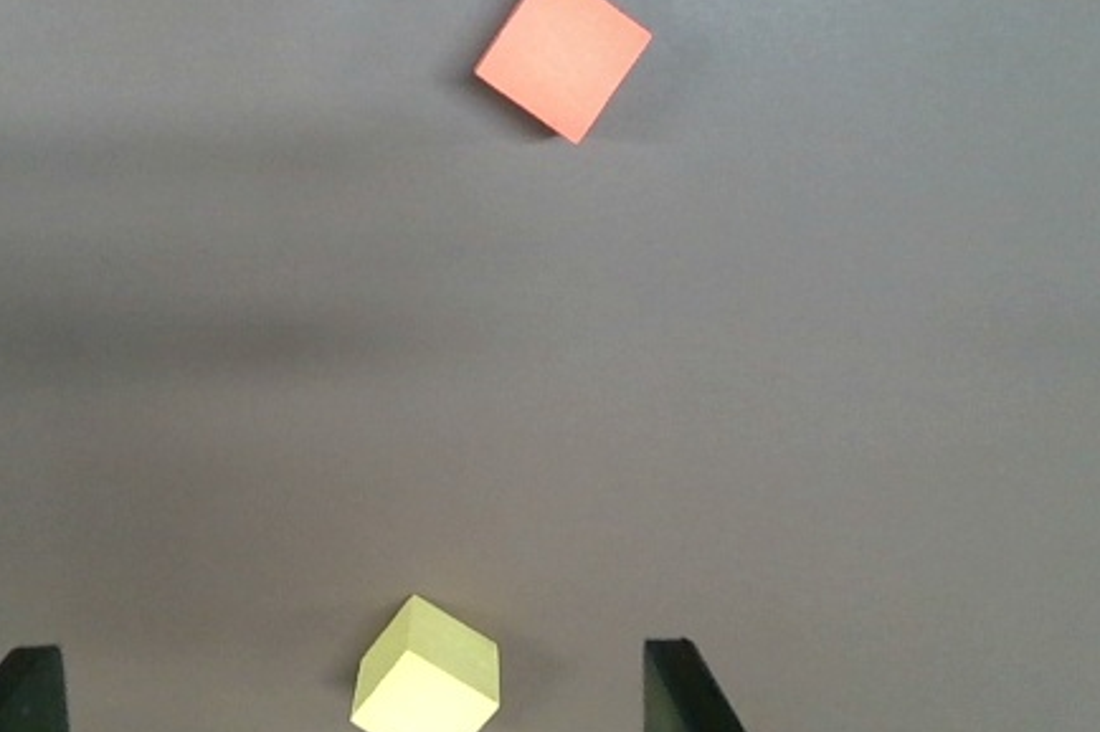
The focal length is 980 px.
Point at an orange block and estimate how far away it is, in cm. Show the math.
Location: (563, 49)
Opposite edges: (509, 15), (616, 88)
Span in the image = sqrt((616 - 509)^2 + (88 - 15)^2) = 130 px
Real span: about 6.1 cm
Distance from the camera = focal length * real span / span in the image = 980 * 6.1 / 130 = 46.0 cm
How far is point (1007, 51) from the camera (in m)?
0.505
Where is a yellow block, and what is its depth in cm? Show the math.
Location: (429, 675)
Opposite edges: (370, 650), (485, 720)
Span in the image = sqrt((485 - 370)^2 + (720 - 650)^2) = 135 px
Real span: about 7.9 cm
Distance from the camera = focal length * real span / span in the image = 980 * 7.9 / 135 = 57.3 cm
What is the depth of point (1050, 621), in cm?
58.9
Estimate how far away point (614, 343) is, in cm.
55.5
